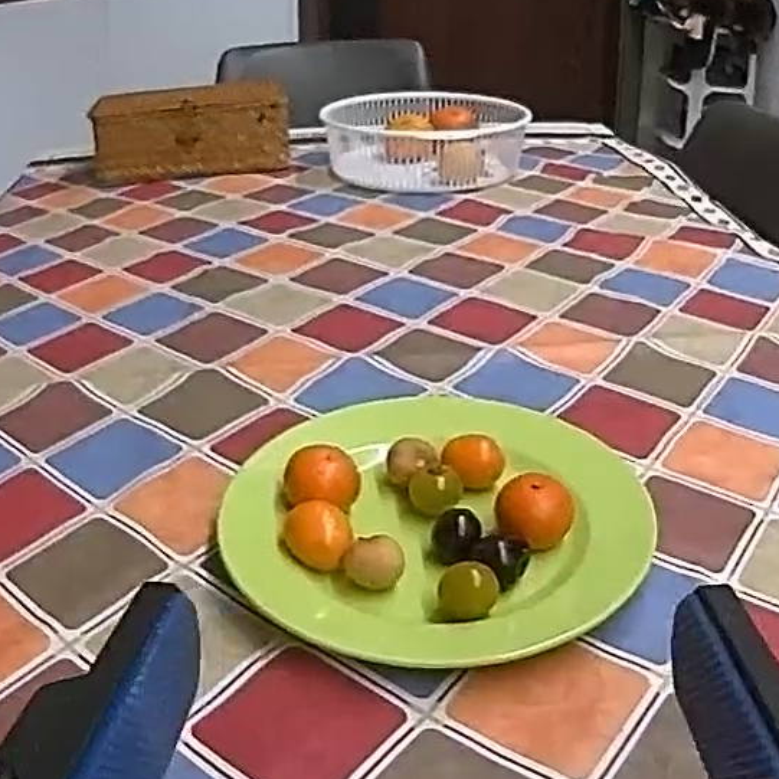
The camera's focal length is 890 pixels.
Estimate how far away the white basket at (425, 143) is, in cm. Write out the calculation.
Physical size ≈ 23.5 cm
Edges: (326, 147), (524, 136)
Apparent size = √((524 - 326)² + (147 - 136)²) = 198 px
Distance = focal length · physical size / apparent size = 890 · 23.5 / 198 = 105.6 cm
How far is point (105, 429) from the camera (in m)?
0.543
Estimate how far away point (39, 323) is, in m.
0.690
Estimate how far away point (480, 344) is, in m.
0.653
